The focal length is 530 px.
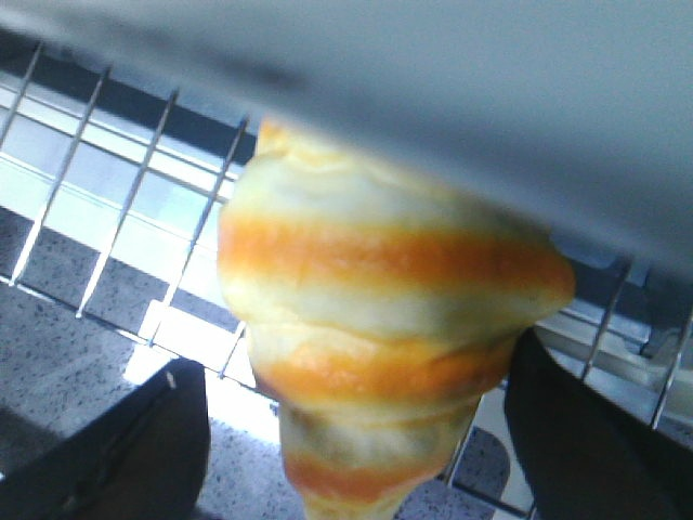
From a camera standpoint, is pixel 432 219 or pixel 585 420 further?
pixel 432 219

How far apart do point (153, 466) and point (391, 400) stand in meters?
0.048

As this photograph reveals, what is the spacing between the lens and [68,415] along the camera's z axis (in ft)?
0.743

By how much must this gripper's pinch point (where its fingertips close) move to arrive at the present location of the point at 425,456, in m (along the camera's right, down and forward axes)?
(0.015, 0.015, 0.005)

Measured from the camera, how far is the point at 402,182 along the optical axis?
0.364 ft

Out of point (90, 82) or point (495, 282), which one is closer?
point (495, 282)

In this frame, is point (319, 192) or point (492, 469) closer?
point (319, 192)

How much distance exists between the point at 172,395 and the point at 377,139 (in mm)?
66

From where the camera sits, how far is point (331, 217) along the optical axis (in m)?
0.110

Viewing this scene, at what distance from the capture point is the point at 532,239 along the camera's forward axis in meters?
0.121

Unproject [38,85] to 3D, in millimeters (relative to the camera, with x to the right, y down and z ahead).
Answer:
(-115, -61, 202)

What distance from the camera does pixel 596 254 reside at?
18.0cm

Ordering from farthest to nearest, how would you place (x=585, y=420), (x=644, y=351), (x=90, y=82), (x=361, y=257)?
(x=90, y=82)
(x=644, y=351)
(x=361, y=257)
(x=585, y=420)

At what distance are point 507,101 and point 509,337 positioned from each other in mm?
52

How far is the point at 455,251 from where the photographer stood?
0.110 m

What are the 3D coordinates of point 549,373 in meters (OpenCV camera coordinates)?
(0.038, 0.023, 0.099)

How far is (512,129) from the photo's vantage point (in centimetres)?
11.2

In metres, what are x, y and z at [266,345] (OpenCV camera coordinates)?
(-0.017, 0.021, 0.117)

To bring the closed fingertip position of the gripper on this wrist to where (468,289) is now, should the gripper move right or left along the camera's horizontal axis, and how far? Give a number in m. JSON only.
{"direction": "right", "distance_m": 0.023}

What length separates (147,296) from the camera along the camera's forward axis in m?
0.232

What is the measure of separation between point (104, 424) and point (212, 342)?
0.142 metres

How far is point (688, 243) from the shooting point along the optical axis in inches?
4.88

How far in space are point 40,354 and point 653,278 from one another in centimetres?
24.1

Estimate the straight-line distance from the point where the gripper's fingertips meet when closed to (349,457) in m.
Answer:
0.016

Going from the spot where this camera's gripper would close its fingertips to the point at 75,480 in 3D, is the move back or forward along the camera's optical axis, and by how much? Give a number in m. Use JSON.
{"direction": "back", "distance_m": 0.046}

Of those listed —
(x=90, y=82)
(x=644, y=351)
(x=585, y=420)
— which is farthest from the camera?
(x=90, y=82)

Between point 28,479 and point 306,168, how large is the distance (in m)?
0.073
